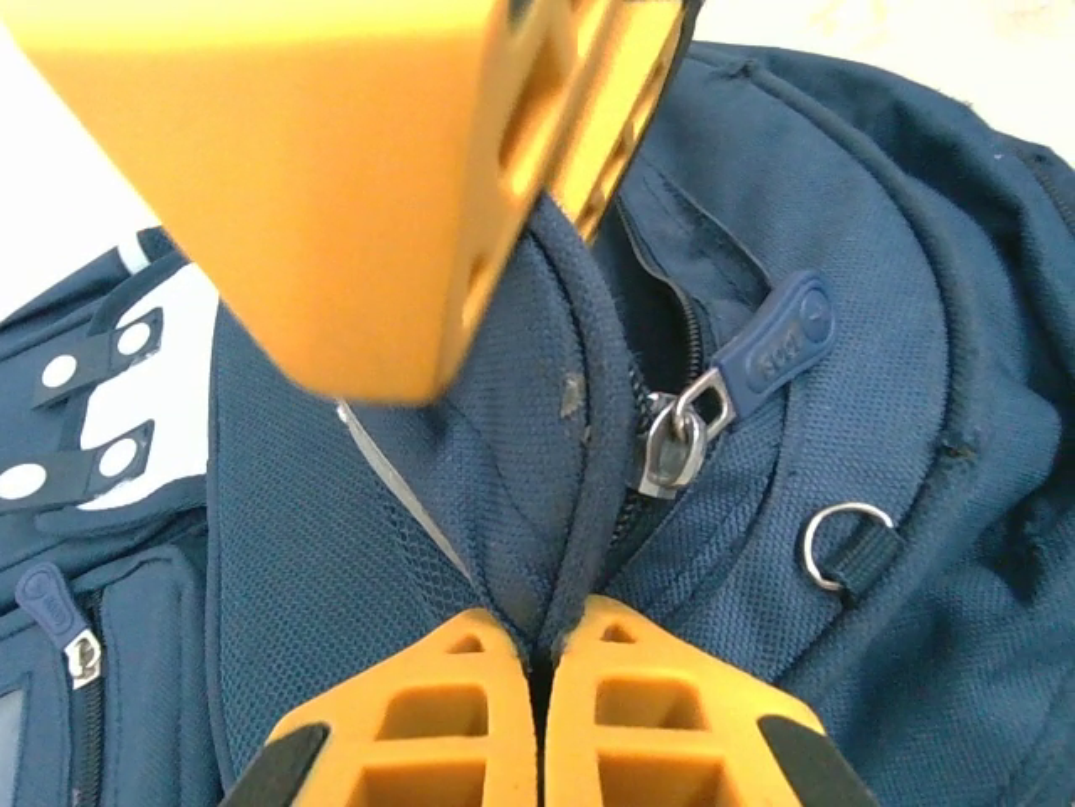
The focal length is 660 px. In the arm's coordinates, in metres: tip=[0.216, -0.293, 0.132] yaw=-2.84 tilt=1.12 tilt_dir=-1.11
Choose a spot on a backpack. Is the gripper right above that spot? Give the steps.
Backpack: pixel (770, 419)
Spot straight below the gripper: (545, 648)
Error right in the picture ≈ 0.037 m
Error up in the picture ≈ 0.040 m
Picture right, in the arm's axes = (cos(yaw), sin(yaw)) = (cos(-2.84), sin(-2.84)) = (-0.955, -0.297)
Picture up, in the arm's axes = (-sin(yaw), cos(yaw)) = (0.297, -0.955)
Move = error right × picture right + error up × picture up = 0.037 × (-0.955, -0.297) + 0.040 × (0.297, -0.955) = (-0.023, -0.049) m
Target = tip + move = (0.216, -0.293) + (-0.023, -0.049) = (0.193, -0.342) m
Length of the move = √((-0.023)² + (-0.049)²) = 0.054 m
Lined up (within 0.02 m)? 0.054 ≥ 0.02, so no
